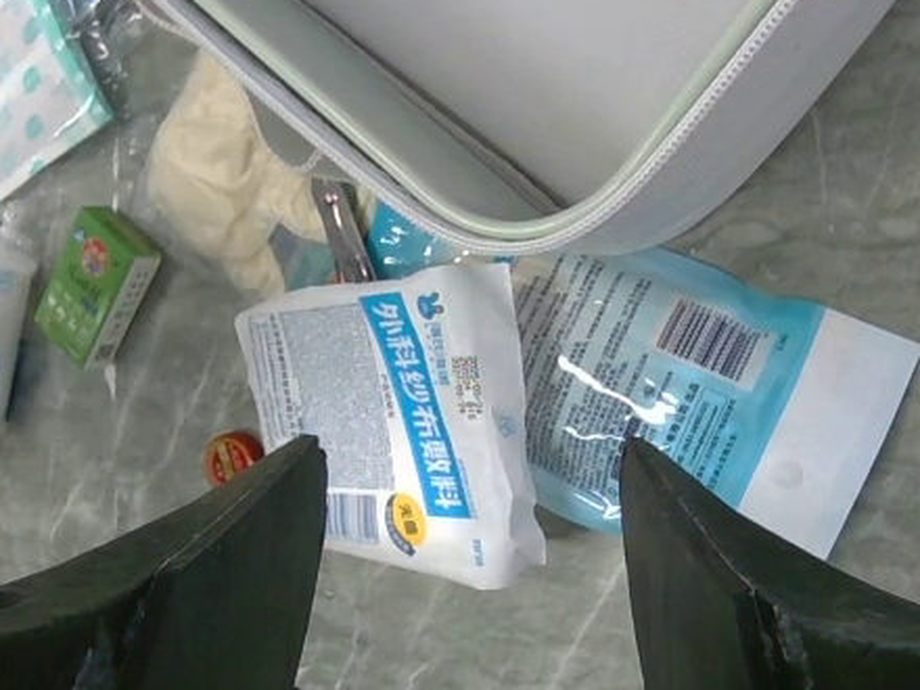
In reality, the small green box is 3.7 cm wide.
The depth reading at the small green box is 32.0 cm.
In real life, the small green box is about 6.1 cm long.
